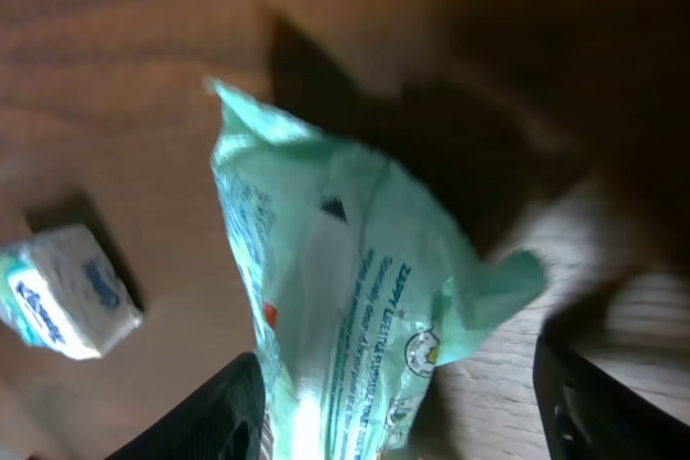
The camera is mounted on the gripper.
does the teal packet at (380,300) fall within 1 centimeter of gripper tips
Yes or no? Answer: no
